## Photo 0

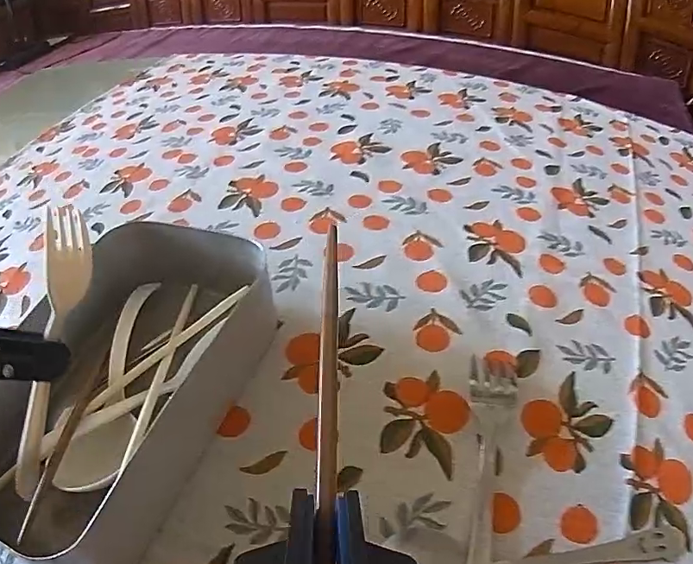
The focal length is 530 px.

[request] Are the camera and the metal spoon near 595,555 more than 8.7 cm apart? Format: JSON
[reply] {"value": true}
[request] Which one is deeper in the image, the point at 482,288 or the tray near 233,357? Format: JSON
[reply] {"value": "point at 482,288"}
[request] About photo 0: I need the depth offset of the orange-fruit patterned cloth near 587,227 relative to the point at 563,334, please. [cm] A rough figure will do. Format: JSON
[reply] {"value_cm": 9}
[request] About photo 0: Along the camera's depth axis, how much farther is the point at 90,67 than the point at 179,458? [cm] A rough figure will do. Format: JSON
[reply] {"value_cm": 61}
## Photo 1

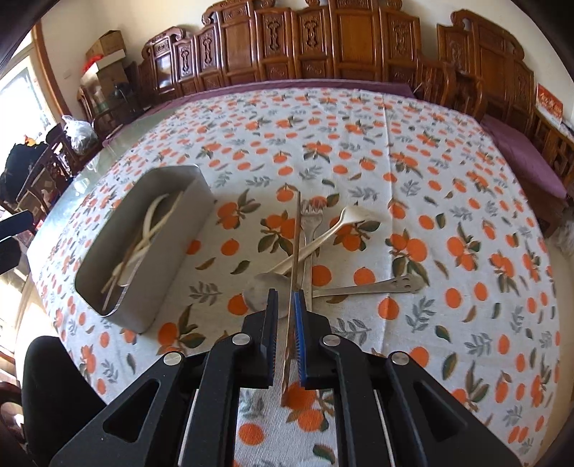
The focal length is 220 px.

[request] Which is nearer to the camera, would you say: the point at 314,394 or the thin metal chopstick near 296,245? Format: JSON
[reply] {"value": "point at 314,394"}
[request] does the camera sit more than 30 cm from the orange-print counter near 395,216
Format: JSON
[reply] {"value": false}
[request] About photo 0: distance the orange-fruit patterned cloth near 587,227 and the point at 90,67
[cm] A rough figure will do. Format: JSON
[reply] {"value_cm": 87}
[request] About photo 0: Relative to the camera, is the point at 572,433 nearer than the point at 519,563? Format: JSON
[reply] {"value": false}
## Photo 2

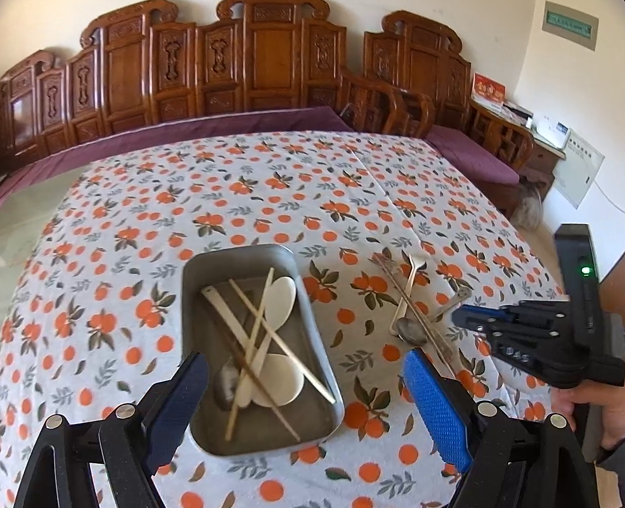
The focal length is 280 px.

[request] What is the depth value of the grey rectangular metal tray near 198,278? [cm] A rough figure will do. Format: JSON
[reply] {"value_cm": 30}
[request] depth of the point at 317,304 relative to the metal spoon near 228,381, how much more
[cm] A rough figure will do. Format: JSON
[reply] {"value_cm": 9}
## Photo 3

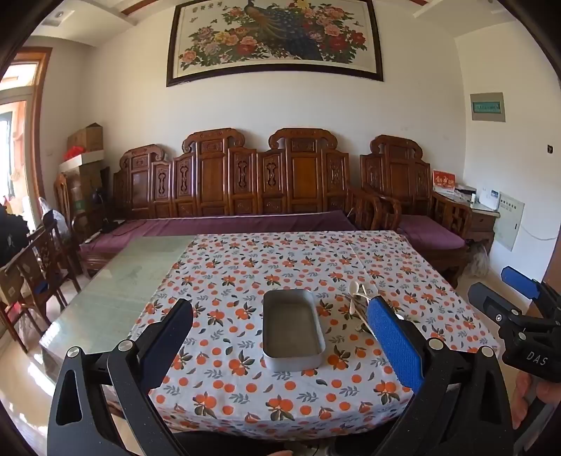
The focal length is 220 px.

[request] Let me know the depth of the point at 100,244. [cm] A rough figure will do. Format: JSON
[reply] {"value_cm": 113}
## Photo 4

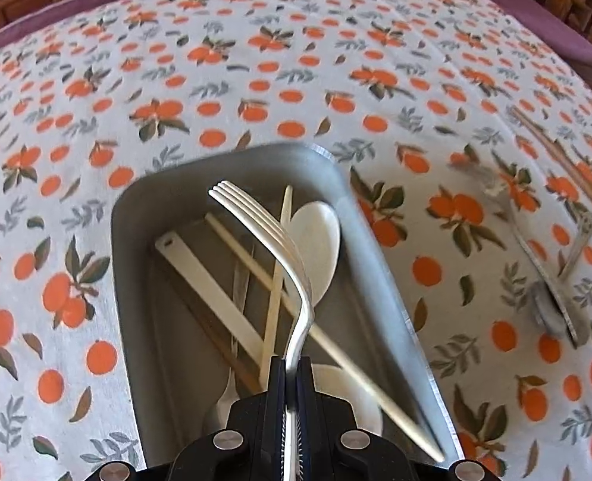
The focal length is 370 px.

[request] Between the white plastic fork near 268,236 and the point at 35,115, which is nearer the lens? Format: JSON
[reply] {"value": "white plastic fork near 268,236"}
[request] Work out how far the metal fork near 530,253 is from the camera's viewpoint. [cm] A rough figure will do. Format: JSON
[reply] {"value_cm": 23}
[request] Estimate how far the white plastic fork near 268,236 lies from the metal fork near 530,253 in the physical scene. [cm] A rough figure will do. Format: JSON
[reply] {"value_cm": 21}
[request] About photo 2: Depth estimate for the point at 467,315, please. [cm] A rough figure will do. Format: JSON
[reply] {"value_cm": 24}
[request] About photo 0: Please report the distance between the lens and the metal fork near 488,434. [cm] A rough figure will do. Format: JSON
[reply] {"value_cm": 26}
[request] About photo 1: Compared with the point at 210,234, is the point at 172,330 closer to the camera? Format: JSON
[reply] {"value": true}
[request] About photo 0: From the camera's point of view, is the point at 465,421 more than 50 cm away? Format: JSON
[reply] {"value": false}
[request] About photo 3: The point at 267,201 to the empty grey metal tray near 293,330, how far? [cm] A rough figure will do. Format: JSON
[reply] {"value_cm": 124}
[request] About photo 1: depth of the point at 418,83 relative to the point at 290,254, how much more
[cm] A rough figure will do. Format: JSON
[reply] {"value_cm": 52}
